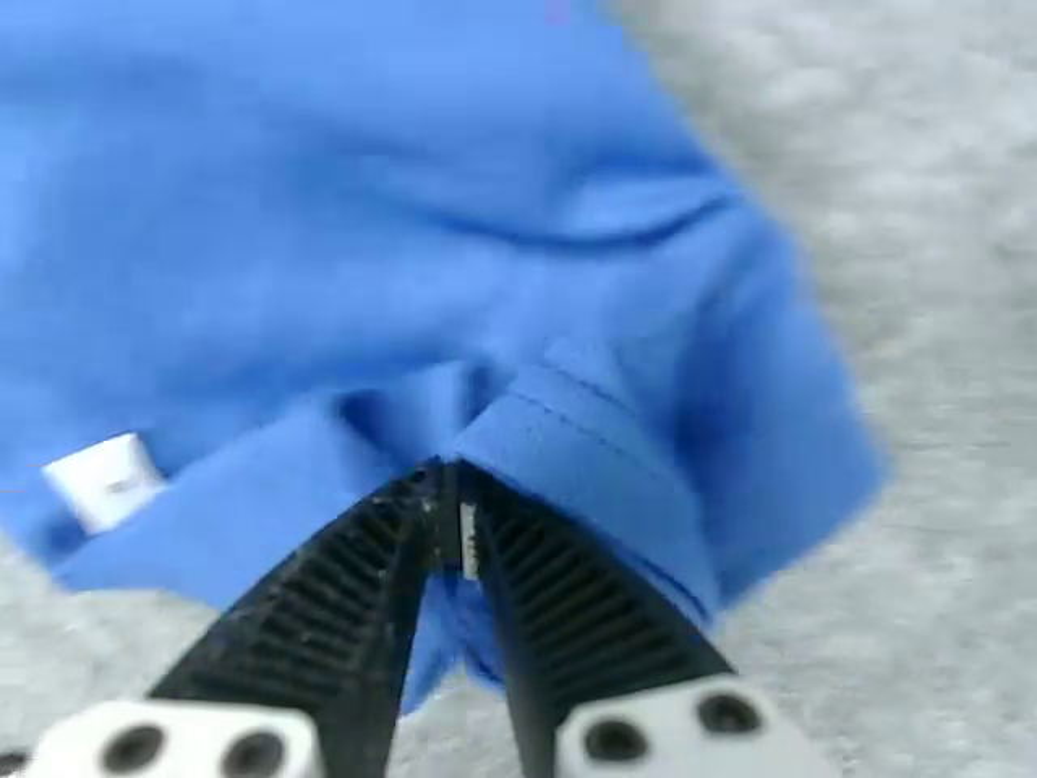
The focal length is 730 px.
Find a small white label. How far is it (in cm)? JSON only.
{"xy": [106, 480], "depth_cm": 15.0}
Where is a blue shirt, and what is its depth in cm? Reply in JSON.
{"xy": [407, 243], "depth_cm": 13.7}
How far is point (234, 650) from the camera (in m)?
0.088
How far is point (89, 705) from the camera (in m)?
0.230
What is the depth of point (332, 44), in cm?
12.0
